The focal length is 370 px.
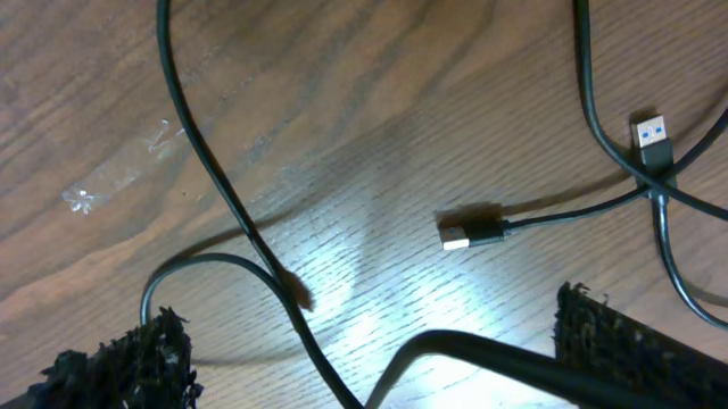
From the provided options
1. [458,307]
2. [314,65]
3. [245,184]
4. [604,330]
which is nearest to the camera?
[604,330]

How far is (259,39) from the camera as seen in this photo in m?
0.166

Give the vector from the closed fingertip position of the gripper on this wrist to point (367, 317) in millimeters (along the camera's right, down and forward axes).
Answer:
(5, 32, 120)

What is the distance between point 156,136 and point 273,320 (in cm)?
11.9

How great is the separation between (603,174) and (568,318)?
125 millimetres

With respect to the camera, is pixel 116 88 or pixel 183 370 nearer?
pixel 183 370

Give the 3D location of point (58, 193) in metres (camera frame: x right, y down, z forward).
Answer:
(-0.159, -0.005, 0.193)

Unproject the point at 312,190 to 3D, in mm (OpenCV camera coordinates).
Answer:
(-25, -6, 189)

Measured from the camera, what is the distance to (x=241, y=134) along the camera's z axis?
0.592ft

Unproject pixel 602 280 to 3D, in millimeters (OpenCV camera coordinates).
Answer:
(134, 43, 203)

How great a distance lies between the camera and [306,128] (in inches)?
7.05

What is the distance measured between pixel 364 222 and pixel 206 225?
0.085 meters

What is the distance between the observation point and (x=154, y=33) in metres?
0.166

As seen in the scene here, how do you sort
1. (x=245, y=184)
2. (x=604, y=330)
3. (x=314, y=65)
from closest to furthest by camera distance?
(x=604, y=330) → (x=314, y=65) → (x=245, y=184)

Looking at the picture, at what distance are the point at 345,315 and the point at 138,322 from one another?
12.5 centimetres

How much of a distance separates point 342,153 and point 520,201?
0.094m

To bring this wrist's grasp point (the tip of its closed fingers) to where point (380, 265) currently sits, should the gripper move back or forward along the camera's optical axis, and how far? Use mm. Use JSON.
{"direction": "forward", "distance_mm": 108}

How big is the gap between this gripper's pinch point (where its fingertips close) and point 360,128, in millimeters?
109

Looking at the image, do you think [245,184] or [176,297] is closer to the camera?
[245,184]

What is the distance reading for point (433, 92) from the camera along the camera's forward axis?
17.2cm

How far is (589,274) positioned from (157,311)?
9.77 inches

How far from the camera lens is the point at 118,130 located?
0.181m

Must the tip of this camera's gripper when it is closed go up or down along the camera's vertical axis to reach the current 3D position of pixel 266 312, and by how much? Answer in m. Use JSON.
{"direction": "down", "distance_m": 0.030}

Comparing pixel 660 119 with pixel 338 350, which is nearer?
pixel 660 119

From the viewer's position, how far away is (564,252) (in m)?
0.198

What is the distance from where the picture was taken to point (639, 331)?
0.069 m

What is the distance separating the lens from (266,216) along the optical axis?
19.5 centimetres
